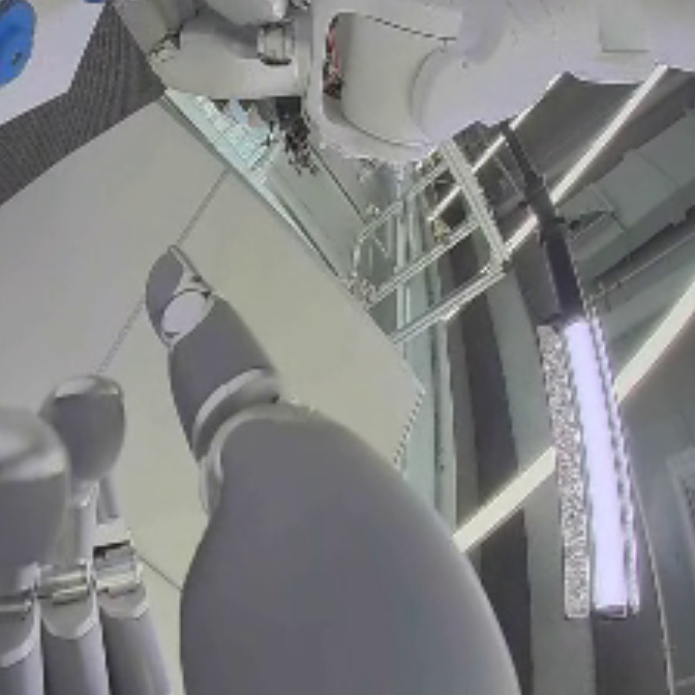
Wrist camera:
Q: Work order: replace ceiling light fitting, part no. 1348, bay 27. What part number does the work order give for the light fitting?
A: The part number given is 1348.
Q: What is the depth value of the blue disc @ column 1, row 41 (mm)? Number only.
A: 170
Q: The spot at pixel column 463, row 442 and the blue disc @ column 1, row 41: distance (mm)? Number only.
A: 2817
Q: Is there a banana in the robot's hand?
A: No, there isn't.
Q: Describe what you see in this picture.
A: A grey robotic hand is seen close up in front of pale panels, with white robot parts above, a metal frame behind, and bright strip lights in a dark ceiling.
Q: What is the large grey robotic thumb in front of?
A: The thumb is in front of a pale, flat panelled surface.
